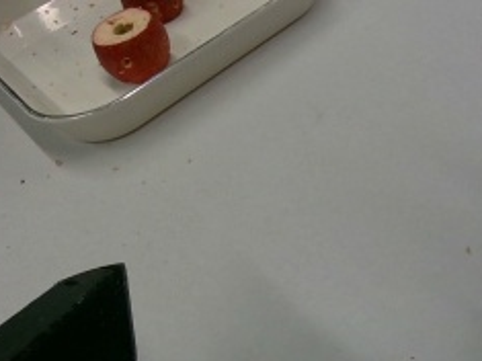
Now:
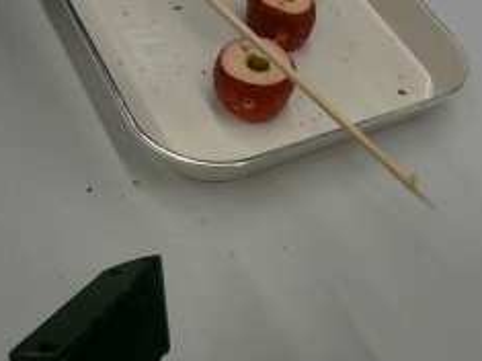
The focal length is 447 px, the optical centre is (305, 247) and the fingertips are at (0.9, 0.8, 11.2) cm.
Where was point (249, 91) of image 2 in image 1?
[120, 51]
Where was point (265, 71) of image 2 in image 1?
[129, 30]
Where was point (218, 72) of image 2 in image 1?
[96, 51]
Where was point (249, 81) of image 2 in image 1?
[116, 42]
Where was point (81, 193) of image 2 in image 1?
[15, 186]
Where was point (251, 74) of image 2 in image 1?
[118, 37]
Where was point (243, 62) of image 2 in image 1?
[111, 33]
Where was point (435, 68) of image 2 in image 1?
out of view
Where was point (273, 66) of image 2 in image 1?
[136, 23]
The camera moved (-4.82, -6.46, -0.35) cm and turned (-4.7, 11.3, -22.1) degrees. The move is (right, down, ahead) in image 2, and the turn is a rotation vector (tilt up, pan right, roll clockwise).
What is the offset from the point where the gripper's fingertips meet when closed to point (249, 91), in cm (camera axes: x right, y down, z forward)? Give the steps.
Match in image 1: (120, 51)
Lens distortion: small
With the camera's turn undone = (120, 51) rotated by (4.7, -11.3, 22.1) degrees = (109, -97)
Disparity in y = -97 - 91 = -188 px
Pixels from centre = -97 - 247 = -344 px
Depth = (focal length × move down - pixels from centre × move ahead) / disparity = (447 × (-6.46) - (-344) × (-0.35)) / (-188) = (-2887.62 - 120.4) / (-188) = -3008.02 / (-188) = 16.0 cm
Right of the camera = (x - centre x) × depth / focal length = (249 - 305) × 16.0 / 447 = -2.0 cm
Down from the camera = (y - centre y) × depth / focal length = (91 - 247) × 16.0 / 447 = -5.6 cm
From the fingertips = (right, down, depth) - fingertips = (-2.0, -5.6, 16.0) - (0.9, 0.8, 11.2) = (-2.9, -6.4, 4.8) cm
Would closing now pinch that exact spot? no
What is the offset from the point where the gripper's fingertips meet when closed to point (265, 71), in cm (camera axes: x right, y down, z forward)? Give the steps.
Match in image 1: (129, 30)
Lens distortion: small
With the camera's turn undone = (129, 30) rotated by (4.7, -11.3, 22.1) degrees = (128, -115)
Disparity in y = -115 - 71 = -186 px
Pixels from centre = -115 - 247 = -362 px
Depth = (focal length × move down - pixels from centre × move ahead) / disparity = (447 × (-6.46) - (-362) × (-0.35)) / (-186) = (-2887.62 - 126.7) / (-186) = -3014.32 / (-186) = 16.2 cm
Right of the camera = (x - centre x) × depth / focal length = (265 - 305) × 16.2 / 447 = -1.4 cm
Down from the camera = (y - centre y) × depth / focal length = (71 - 247) × 16.2 / 447 = -6.4 cm
From the fingertips = (right, down, depth) - fingertips = (-1.4, -6.4, 16.2) - (0.9, 0.8, 11.2) = (-2.3, -7.2, 5.0) cm
Would closing now pinch that exact spot? no
